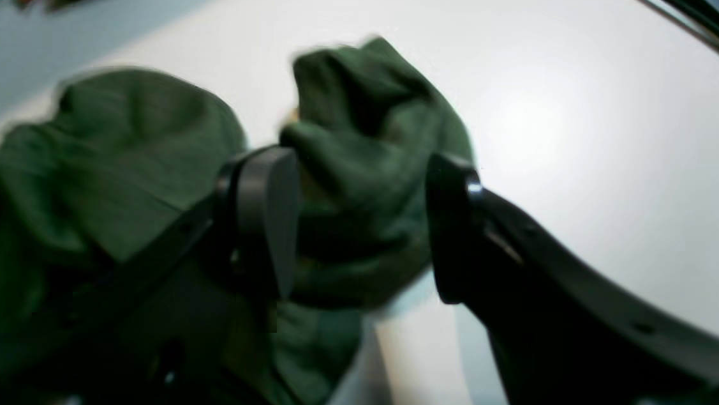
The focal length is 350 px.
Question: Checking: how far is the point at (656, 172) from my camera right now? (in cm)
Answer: 15.2

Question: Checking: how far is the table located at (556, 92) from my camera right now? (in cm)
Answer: 17.2

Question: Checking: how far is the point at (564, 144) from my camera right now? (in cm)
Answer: 16.4

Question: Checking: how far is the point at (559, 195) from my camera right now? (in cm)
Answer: 15.7

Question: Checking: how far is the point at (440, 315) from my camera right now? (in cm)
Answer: 15.6

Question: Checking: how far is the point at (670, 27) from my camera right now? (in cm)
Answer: 17.1

